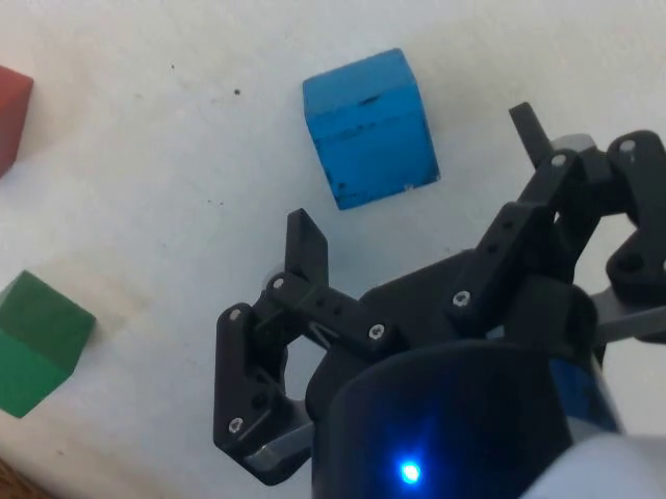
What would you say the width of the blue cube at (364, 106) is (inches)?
1.9
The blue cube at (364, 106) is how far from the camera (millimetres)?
264
